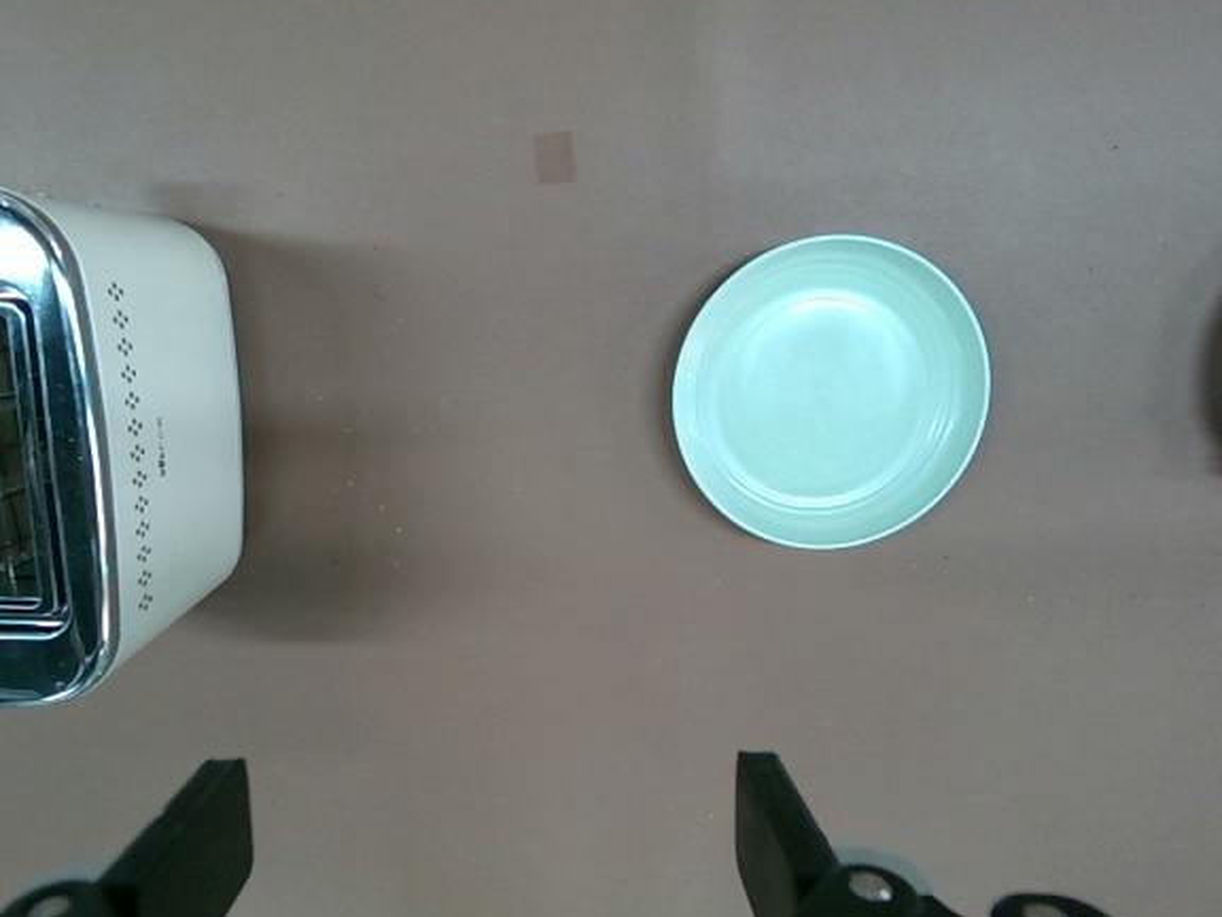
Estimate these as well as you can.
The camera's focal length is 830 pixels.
After a vertical flip of this frame, where would the toaster appear: left or right?
Answer: Left
A card covers exactly one half of the image, right or left. Which half must it be if the toaster is showing?
Answer: Right
Sliding the pale green plate at [832, 370] straight sideways out of the frame, which way is the shorter trip, right or left?
Answer: Right
